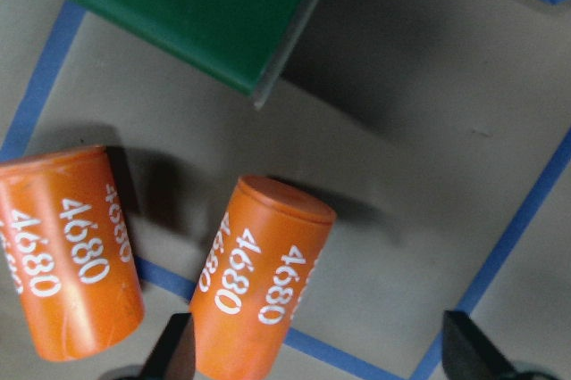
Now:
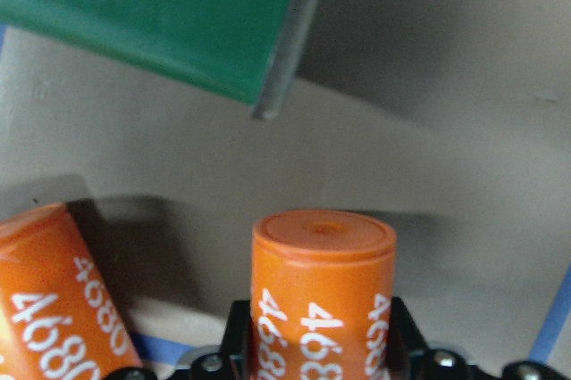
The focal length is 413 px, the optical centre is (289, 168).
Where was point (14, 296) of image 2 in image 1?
[63, 200]
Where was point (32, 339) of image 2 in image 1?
[69, 232]
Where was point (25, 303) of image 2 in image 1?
[69, 206]
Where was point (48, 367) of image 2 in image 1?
[76, 255]
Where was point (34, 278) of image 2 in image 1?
[78, 191]
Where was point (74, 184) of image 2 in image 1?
[112, 134]
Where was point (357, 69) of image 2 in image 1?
[337, 85]
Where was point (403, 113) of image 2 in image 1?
[367, 124]
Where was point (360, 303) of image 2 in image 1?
[303, 252]
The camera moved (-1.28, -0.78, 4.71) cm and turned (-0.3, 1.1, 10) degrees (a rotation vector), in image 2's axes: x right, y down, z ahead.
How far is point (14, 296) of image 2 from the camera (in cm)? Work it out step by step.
Same point in image 1: (63, 200)
Lens distortion: small
Without the rotation = (63, 200) rotated by (0.3, -1.1, -10) degrees = (62, 238)
Shift in y = 238 - 296 = -58 px
Pixels from centre = 238 - 168 = 70 px
Depth = (focal length * move down - pixels from centre * move ahead) / shift = (413 * (-0.78) - 70 * 4.71) / (-58) = (-322.14 - 329.7) / (-58) = -651.84 / (-58) = 11.2 cm
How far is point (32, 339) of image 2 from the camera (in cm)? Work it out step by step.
Same point in image 1: (69, 232)
Lens distortion: small
Without the rotation = (69, 232) rotated by (0.3, -1.1, -10) degrees = (73, 269)
Shift in y = 269 - 339 = -70 px
Pixels from centre = 269 - 168 = 101 px
Depth = (focal length * move down - pixels from centre * move ahead) / shift = (413 * (-0.78) - 101 * 4.71) / (-70) = (-322.14 - 475.71) / (-70) = -797.85 / (-70) = 11.4 cm
